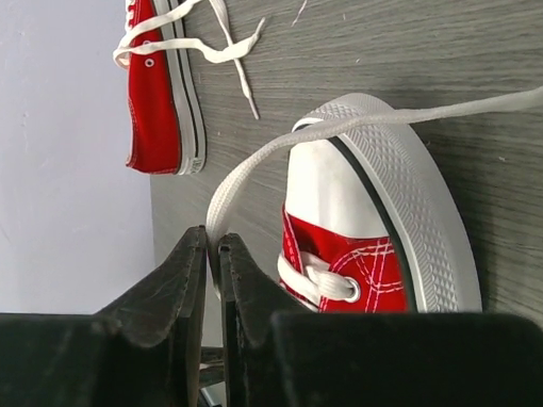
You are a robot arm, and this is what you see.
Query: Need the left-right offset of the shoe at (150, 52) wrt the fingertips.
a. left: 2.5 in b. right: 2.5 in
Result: a
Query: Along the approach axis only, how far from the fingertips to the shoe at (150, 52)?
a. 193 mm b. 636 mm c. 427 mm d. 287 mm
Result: d
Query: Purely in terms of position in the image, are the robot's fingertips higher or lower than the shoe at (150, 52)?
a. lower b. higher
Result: a
